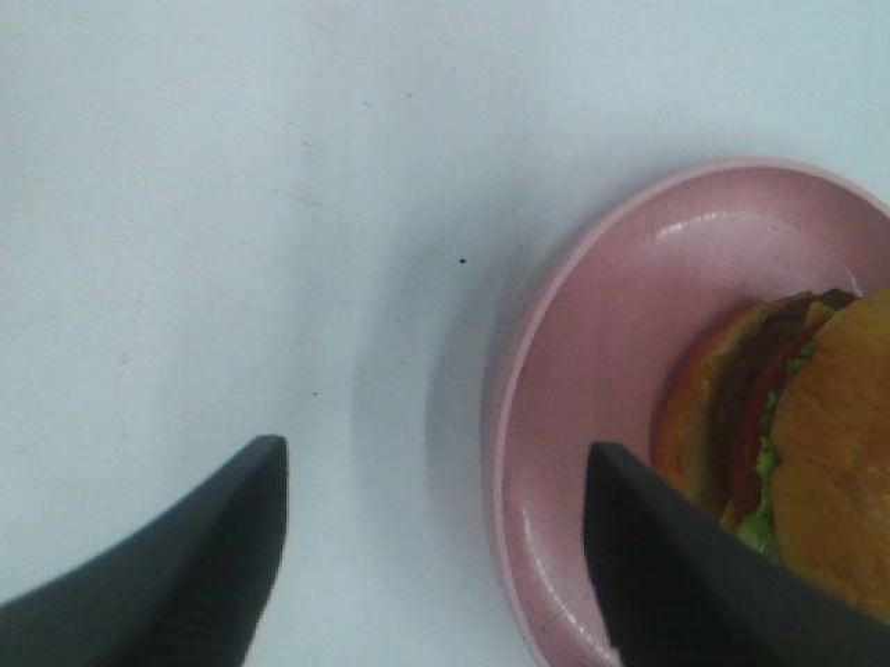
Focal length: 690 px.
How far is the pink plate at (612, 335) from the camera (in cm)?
22.8
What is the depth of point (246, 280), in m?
0.21
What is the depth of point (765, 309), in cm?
24.2
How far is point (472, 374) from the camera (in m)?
0.23
